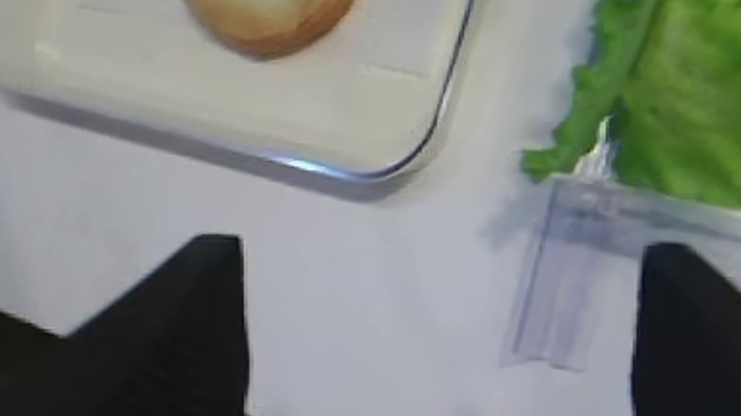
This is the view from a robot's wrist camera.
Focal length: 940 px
| the shallow cream metal tray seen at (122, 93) lateral offset from the gripper axis | 150 mm left |
| required lateral move for the frilly bright green lettuce leaf | right |
| the shallow cream metal tray approach depth from the fingertips | 301 mm |
| the frilly bright green lettuce leaf approach depth from the fingertips | 137 mm |
